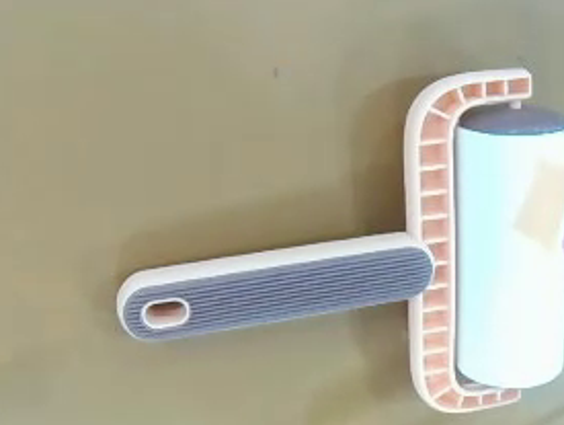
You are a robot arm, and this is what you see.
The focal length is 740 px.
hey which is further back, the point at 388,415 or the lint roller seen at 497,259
The point at 388,415
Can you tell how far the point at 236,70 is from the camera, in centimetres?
25.6 cm
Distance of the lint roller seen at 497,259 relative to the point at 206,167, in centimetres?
10.9 cm
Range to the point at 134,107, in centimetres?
25.0 cm
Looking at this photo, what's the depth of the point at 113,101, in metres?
0.248 m
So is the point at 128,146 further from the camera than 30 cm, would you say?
Nope
